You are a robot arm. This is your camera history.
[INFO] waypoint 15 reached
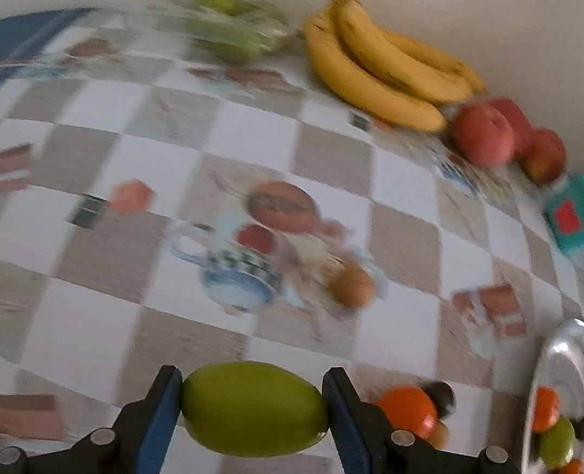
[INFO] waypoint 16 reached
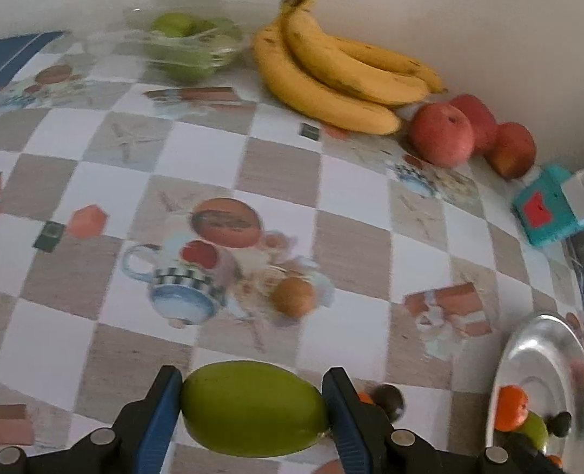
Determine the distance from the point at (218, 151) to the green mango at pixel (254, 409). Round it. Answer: About 22 centimeters, straight-line.
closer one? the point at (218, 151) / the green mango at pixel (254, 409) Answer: The green mango at pixel (254, 409) is closest.
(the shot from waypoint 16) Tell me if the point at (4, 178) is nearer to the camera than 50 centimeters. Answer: Yep.
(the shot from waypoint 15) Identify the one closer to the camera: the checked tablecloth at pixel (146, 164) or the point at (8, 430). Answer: The closer one is the point at (8, 430).
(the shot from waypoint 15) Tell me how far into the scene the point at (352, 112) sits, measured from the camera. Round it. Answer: It's 30 centimeters away.
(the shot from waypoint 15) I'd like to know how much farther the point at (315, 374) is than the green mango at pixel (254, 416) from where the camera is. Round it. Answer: 9 centimeters.
